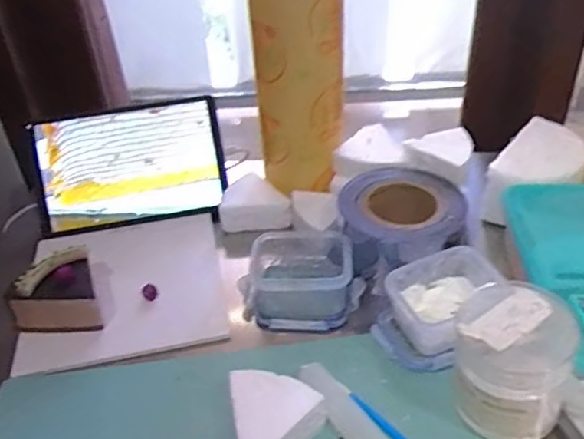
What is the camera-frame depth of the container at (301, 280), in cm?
61.9
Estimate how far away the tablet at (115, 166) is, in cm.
74.4
